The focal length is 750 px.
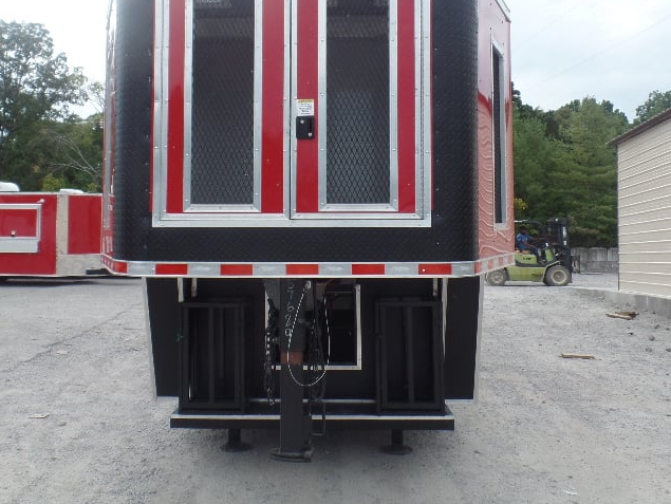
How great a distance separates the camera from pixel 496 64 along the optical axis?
17.4 feet

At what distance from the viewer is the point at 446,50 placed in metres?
4.22

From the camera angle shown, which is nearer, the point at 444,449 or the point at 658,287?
the point at 444,449

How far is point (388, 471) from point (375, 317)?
1.20 meters

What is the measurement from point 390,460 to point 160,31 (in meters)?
3.38

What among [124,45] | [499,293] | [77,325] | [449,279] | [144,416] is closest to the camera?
[124,45]

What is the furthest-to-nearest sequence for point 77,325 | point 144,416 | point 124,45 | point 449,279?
1. point 77,325
2. point 144,416
3. point 449,279
4. point 124,45

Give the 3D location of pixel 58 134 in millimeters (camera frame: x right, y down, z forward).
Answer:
(-16136, -6818, 42707)

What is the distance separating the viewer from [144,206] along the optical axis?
13.8 ft

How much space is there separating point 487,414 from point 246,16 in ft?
13.6

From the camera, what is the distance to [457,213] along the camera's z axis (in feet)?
13.9

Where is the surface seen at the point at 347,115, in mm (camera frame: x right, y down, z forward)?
(66, -790, 4310)

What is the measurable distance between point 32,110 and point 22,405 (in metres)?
41.6

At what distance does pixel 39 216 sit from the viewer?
64.6 ft

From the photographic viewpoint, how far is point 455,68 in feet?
13.9

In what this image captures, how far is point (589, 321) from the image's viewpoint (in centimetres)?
1310

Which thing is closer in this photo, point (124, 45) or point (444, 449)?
point (124, 45)

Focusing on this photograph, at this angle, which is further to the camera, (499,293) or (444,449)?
(499,293)

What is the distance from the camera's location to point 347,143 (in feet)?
14.1

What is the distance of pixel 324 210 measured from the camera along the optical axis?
4.22 meters

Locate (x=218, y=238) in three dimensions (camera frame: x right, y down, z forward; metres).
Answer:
(-0.66, -0.08, 4.21)

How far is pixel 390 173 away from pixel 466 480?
2.22 meters

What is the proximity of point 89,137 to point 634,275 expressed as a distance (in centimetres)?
3516
